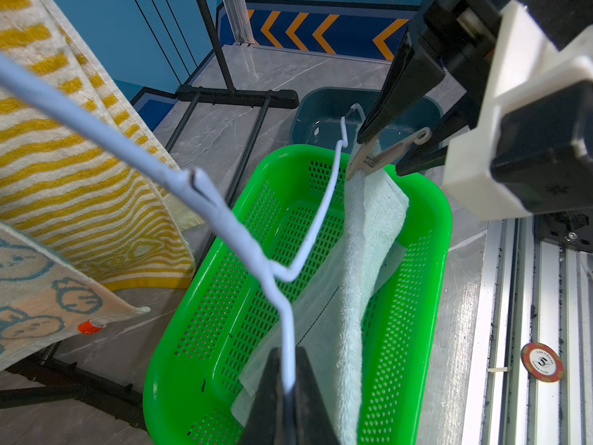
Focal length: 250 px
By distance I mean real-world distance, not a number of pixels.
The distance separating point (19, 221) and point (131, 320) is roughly 9.2 inches.
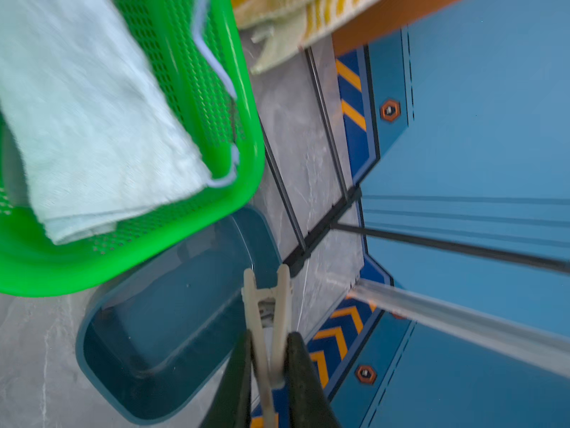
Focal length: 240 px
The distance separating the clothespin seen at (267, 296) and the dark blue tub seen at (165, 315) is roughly 10.8 inches.
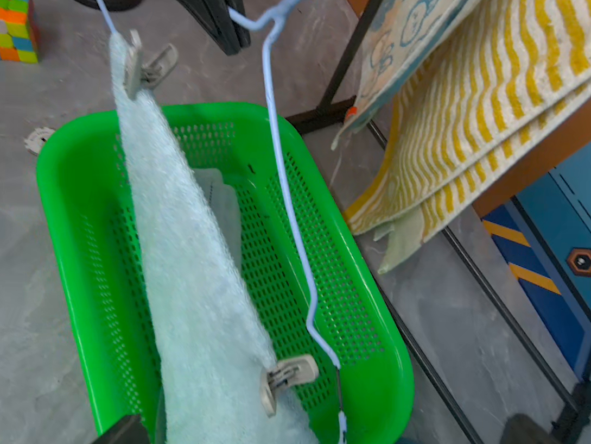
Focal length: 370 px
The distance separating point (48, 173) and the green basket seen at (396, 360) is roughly 14.0 inches.
